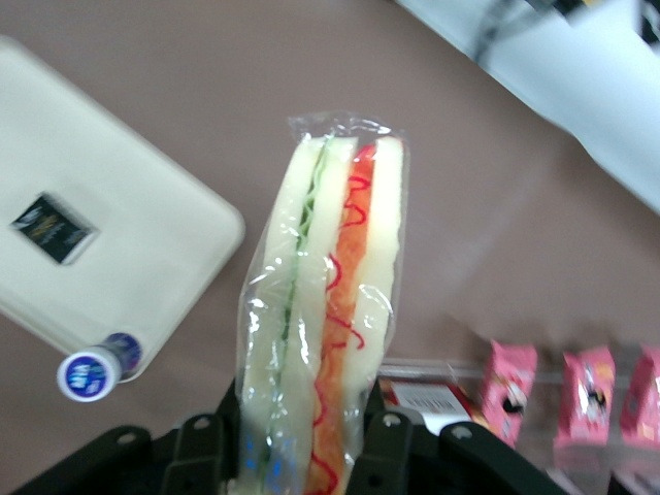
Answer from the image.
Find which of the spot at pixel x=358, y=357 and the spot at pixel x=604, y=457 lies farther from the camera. the spot at pixel x=604, y=457
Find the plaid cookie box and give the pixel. not found
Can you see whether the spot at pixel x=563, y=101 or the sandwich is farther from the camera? the spot at pixel x=563, y=101
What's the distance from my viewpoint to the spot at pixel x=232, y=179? 19.6 in
